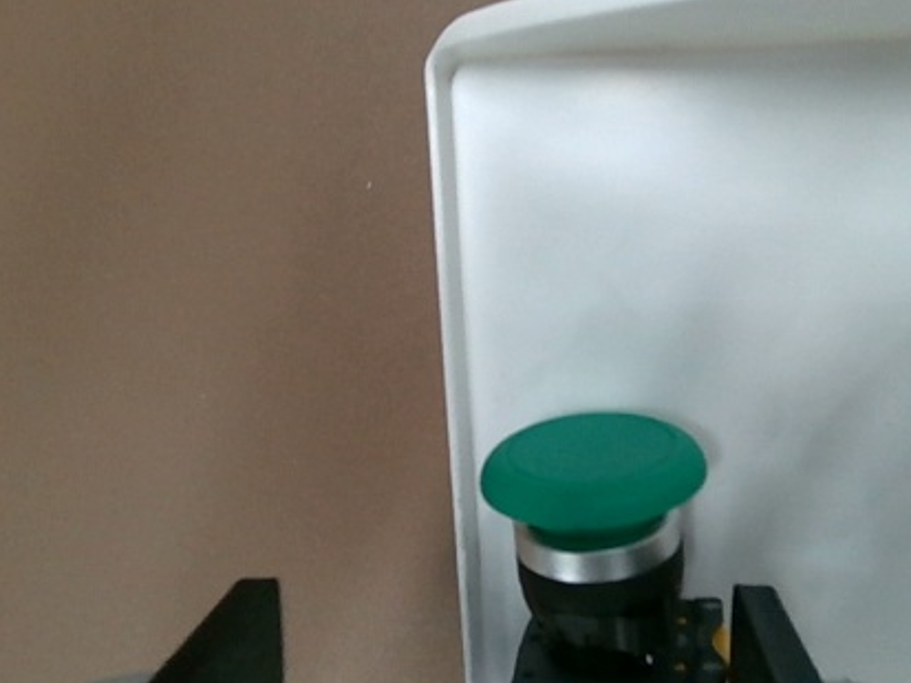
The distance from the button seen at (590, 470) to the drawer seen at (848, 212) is 6 cm.
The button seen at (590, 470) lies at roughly 14 cm from the camera.
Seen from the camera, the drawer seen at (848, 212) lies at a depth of 15 cm.
